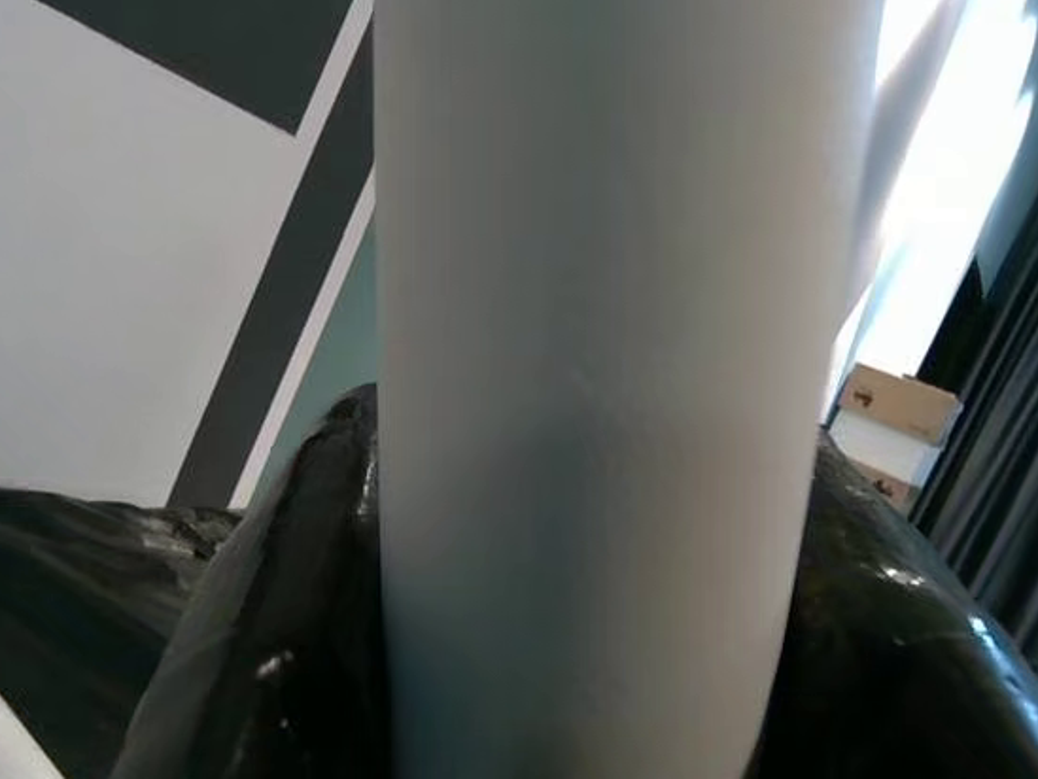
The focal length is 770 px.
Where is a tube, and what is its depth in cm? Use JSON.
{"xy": [605, 345], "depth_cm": 5.3}
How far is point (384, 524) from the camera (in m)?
0.06
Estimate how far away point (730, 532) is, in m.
0.06
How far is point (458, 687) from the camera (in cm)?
5.9
